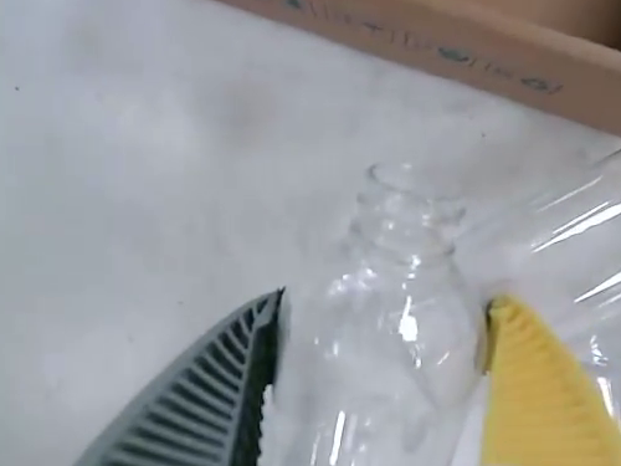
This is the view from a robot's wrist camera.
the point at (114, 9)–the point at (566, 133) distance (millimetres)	147
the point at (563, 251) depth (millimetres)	166
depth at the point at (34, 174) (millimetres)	191
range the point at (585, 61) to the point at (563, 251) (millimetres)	67
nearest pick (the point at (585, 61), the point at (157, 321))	point at (585, 61)
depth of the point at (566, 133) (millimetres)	164
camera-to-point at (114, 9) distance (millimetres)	183
